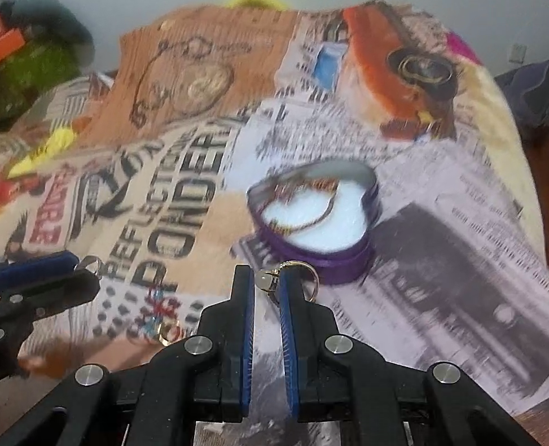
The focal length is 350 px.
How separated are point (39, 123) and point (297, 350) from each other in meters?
1.23

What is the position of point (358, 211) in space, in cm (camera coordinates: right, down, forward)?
(6.1, -0.8, 24.9)

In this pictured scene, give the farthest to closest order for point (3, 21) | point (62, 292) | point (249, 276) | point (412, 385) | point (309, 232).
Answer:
point (3, 21), point (309, 232), point (62, 292), point (249, 276), point (412, 385)

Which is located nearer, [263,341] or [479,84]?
[263,341]

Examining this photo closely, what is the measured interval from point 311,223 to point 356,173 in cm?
5.8

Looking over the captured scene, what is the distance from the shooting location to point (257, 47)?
0.62 metres

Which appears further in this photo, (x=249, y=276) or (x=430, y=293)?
(x=430, y=293)

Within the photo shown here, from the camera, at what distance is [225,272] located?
10.06 inches

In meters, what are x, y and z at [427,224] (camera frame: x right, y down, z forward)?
(0.116, 0.003, 0.246)

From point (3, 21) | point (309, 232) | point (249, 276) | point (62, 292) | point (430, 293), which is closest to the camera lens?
point (249, 276)

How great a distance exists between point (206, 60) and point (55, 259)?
0.56 meters

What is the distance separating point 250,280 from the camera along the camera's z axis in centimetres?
11.0

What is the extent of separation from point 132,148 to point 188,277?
0.35m

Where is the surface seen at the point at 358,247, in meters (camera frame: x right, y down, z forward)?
(0.053, 0.016, 0.215)

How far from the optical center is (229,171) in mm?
325

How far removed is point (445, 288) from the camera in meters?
0.20

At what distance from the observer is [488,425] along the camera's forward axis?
0.174 feet

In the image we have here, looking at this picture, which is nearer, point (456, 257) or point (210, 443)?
point (210, 443)

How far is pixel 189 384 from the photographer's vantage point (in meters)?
0.07

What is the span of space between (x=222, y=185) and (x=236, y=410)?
267 mm

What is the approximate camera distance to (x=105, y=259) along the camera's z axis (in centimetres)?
26.8

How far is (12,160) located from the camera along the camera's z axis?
2.528 feet

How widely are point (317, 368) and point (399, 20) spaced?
0.76 meters
